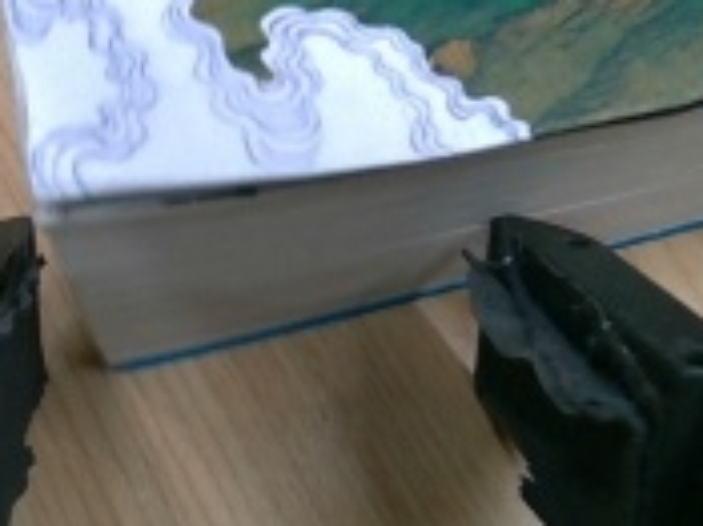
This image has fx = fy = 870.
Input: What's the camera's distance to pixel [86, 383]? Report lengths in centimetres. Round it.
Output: Pixel [86, 383] sits about 10 cm away.
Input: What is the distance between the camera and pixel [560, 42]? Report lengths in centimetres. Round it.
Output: Maybe 9 cm.
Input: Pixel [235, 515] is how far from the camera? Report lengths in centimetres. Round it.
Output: I'd say 10 cm.
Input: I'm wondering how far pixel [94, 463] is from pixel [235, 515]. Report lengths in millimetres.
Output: About 18 mm apart.
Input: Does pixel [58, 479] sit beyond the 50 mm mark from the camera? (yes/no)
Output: Yes.
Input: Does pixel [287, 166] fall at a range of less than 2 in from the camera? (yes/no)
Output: No.
